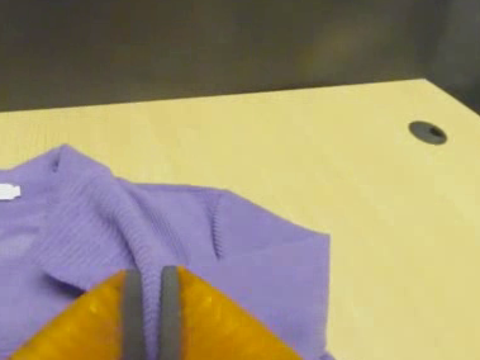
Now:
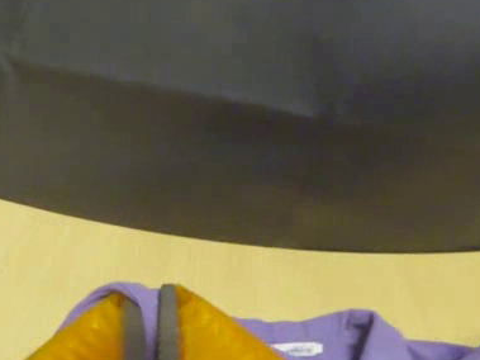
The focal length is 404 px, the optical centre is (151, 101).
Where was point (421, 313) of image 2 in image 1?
[165, 153]
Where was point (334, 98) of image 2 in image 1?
out of view
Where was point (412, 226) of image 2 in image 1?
[142, 66]
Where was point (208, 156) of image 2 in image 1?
out of view
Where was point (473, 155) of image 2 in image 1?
out of view
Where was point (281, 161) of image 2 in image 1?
out of view
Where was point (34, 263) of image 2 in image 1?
out of view
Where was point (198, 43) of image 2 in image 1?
out of view
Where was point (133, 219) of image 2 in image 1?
out of view
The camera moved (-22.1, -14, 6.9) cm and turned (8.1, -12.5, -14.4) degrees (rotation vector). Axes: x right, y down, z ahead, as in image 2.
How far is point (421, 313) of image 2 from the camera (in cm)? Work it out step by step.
Same point in image 1: (165, 153)
Lens distortion: too large to triangulate
Estimated depth ≈ 31.4 cm
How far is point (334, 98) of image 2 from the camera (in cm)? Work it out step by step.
Same point in image 1: out of view, so can't triangulate
Estimated depth ≈ 35.0 cm
